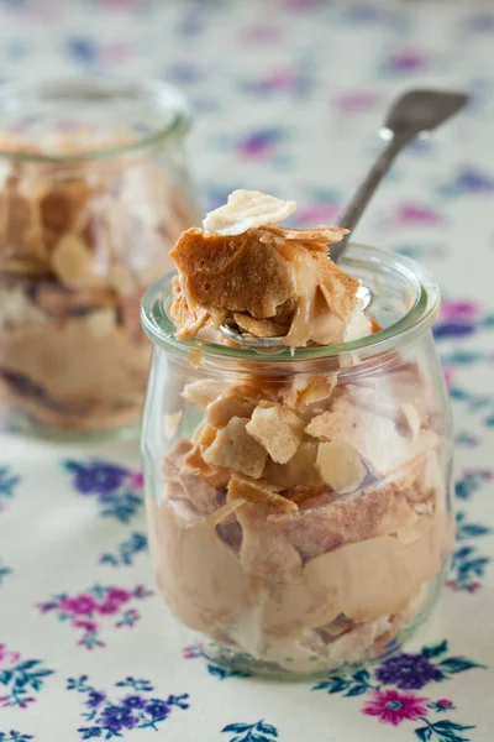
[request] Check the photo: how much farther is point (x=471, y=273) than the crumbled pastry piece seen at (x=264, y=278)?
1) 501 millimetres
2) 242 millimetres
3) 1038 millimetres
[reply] 2
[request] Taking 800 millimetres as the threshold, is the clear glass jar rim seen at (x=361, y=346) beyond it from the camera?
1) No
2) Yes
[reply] 1
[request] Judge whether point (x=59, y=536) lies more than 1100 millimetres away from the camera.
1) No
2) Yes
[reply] 1
